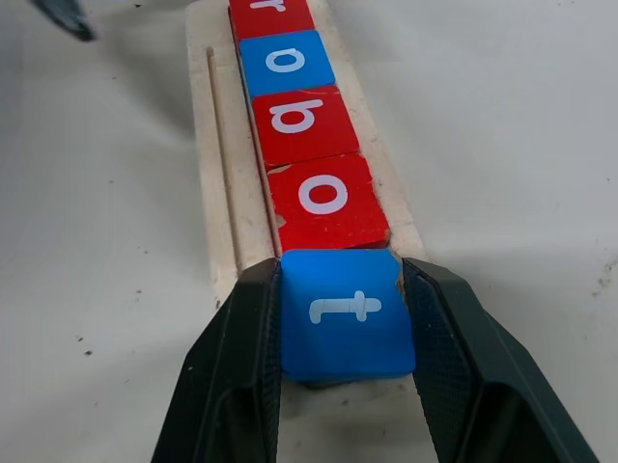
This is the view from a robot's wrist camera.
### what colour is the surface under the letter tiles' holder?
white or light grey

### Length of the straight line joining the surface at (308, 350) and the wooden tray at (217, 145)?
Just about 7.1 centimeters.

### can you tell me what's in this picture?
a dark gripper is holding a blue block with a letter t on it at the end of a row of red and blue letter blocks in a pale wooden holder.

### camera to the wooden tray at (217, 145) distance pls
12.0 centimeters, roughly.

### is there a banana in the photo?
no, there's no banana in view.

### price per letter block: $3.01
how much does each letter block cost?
$3.01

